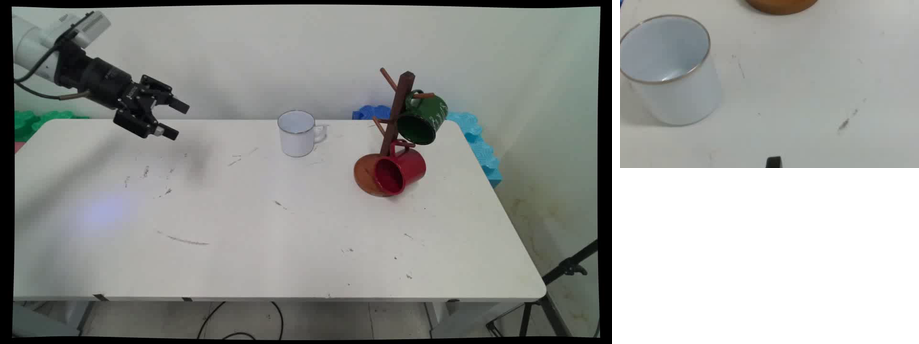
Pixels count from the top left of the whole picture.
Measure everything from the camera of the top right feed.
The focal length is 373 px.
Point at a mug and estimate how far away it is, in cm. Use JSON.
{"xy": [669, 71], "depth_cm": 52.0}
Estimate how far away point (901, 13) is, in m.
0.609
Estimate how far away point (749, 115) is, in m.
0.497
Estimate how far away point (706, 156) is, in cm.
46.2
